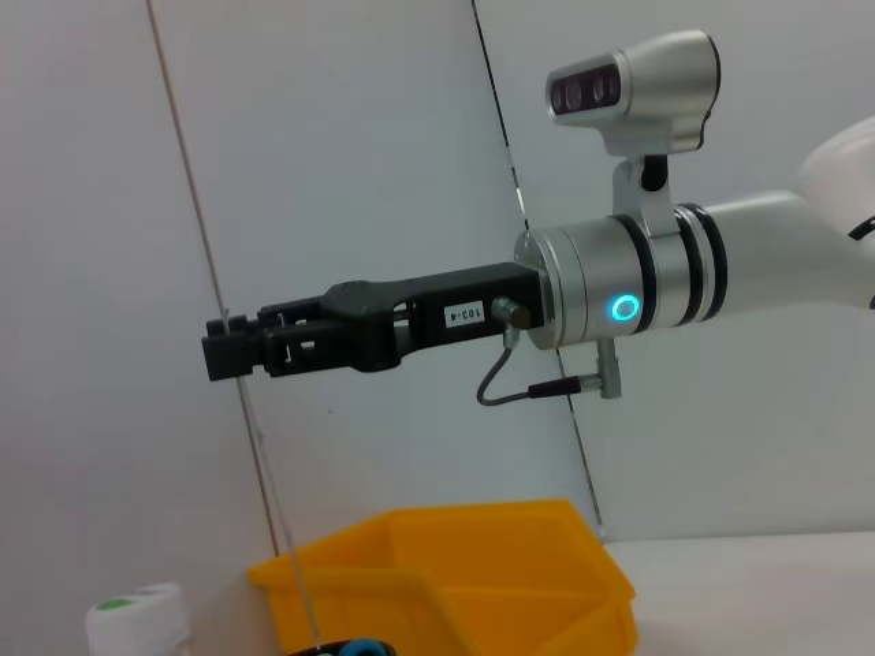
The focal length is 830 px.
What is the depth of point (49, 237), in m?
0.535
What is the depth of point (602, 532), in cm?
90.6
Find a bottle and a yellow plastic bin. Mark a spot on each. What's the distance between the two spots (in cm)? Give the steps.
Bottle: at (144, 622), depth ≈ 27.6 cm
Yellow plastic bin: at (496, 580), depth ≈ 60.0 cm
Difference across the image ≈ 16.5 cm
Depth difference = 60.0 - 27.6 = 32.4 cm
Straight-line distance = √(difference across the image² + depth difference²) = √(16.5² + 32.4²) = 36.4 cm
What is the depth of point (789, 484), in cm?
76.8
